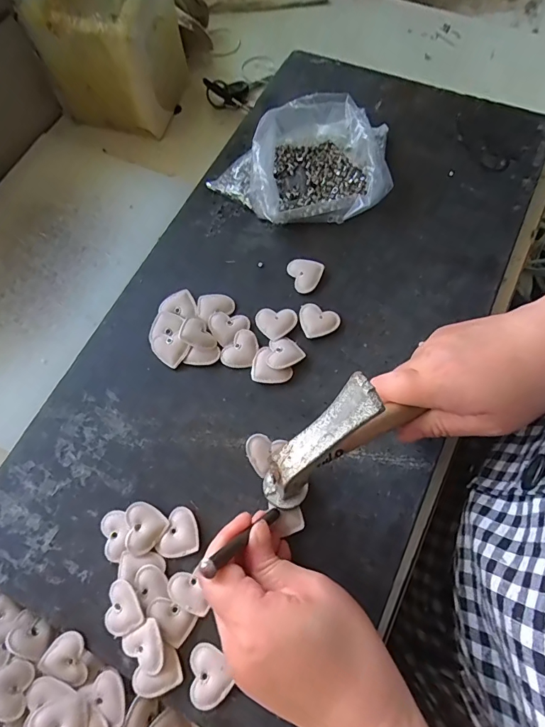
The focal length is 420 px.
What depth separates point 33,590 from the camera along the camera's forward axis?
29.5 cm

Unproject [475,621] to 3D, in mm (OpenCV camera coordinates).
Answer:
(126, 161, 263)

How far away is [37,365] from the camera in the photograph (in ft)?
1.18

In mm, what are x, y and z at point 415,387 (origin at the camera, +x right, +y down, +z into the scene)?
(89, 15, 263)

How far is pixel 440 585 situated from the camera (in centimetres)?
33.3

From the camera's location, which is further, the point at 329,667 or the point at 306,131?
the point at 306,131

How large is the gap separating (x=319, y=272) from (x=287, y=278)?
0.03 metres

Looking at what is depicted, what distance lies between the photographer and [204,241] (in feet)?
1.30

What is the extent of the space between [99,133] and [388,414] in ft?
1.48

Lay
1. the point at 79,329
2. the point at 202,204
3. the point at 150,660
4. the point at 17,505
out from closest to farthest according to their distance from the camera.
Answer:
the point at 150,660, the point at 17,505, the point at 79,329, the point at 202,204

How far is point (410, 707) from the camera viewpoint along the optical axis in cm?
21.2

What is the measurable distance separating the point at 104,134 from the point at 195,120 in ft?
0.34

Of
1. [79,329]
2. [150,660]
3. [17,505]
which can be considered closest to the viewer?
[150,660]

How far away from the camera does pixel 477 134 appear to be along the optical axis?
1.323 ft

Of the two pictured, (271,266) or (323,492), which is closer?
(323,492)

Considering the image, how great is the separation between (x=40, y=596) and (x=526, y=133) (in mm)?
566

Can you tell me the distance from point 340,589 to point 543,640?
0.10 m

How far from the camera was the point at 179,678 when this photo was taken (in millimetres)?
268

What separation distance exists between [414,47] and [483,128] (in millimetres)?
193

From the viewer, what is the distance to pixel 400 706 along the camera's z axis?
0.21 m

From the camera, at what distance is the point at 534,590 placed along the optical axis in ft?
0.64

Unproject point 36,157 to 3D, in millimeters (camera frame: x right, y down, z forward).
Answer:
(-253, -220, 451)

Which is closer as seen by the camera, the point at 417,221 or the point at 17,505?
the point at 17,505
